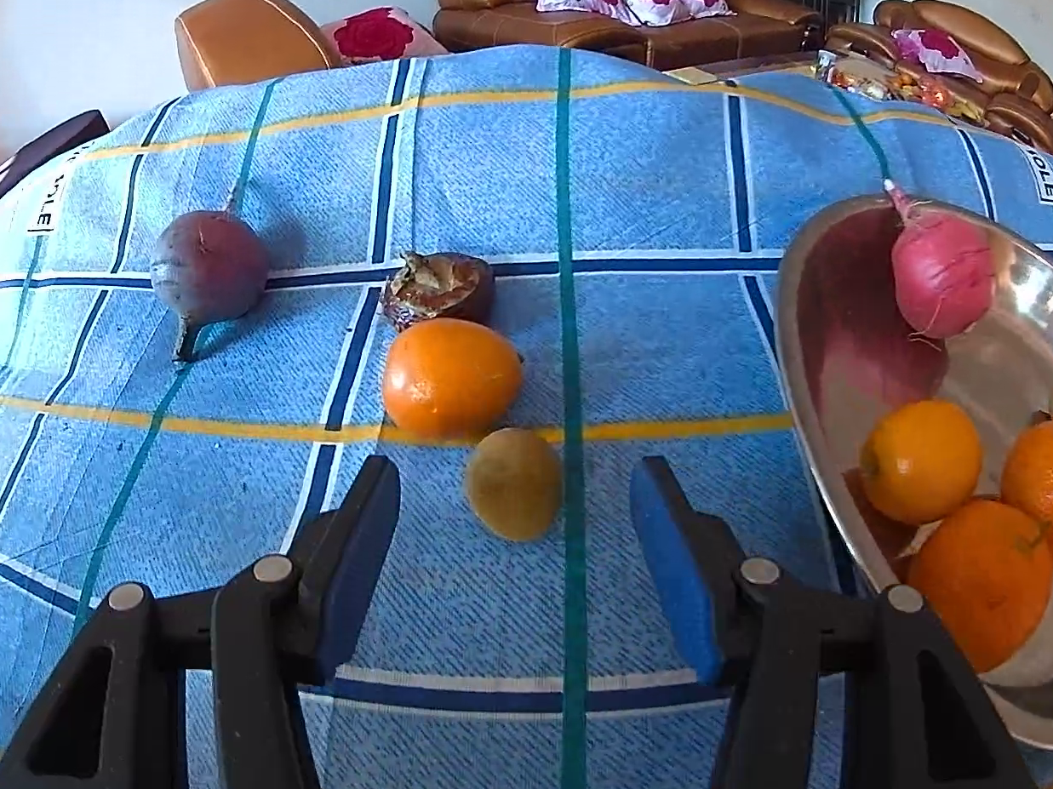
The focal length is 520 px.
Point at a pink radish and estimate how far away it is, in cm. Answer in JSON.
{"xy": [941, 285], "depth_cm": 14.8}
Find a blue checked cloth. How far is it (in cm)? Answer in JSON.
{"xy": [590, 188], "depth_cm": 20.8}
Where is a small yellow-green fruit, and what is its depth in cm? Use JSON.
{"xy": [513, 500], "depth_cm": 12.8}
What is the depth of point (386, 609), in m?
0.121
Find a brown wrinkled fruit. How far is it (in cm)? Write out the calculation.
Position in the image: (437, 285)
Opposite edges: (382, 291), (494, 291)
Apparent size = 494 − 382 = 112 px
Actual size ≈ 4.0 cm
Distance = focal length × actual size ÷ apparent size = 520 × 4.0 ÷ 112 = 18.6 cm
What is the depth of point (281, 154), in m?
0.228
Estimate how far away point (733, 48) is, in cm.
208.5
